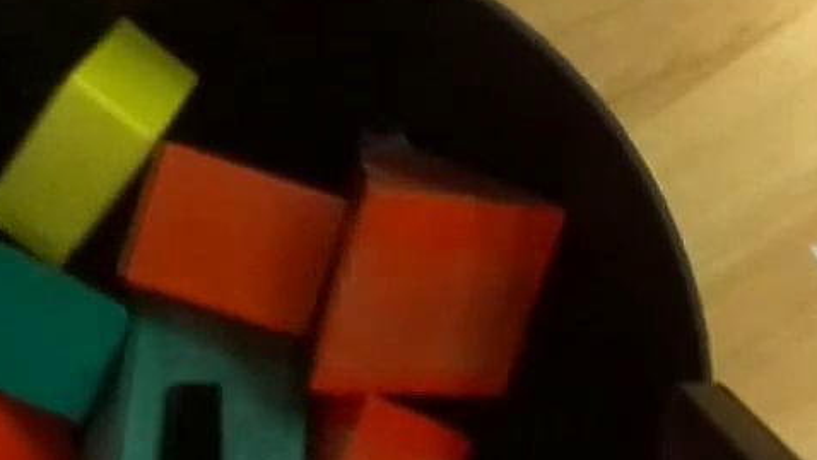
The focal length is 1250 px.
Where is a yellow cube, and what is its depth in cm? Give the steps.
Position in the image: (89, 141)
Edges: (17, 242), (158, 45)
Span in pixels = sqrt((158 - 17)^2 + (242 - 45)^2) = 242 px
Actual span: about 4.4 cm
Distance = focal length * actual span / span in pixels = 1250 * 4.4 / 242 = 22.7 cm
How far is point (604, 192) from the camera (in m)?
0.223
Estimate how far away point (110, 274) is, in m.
0.245
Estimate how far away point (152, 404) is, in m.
0.235
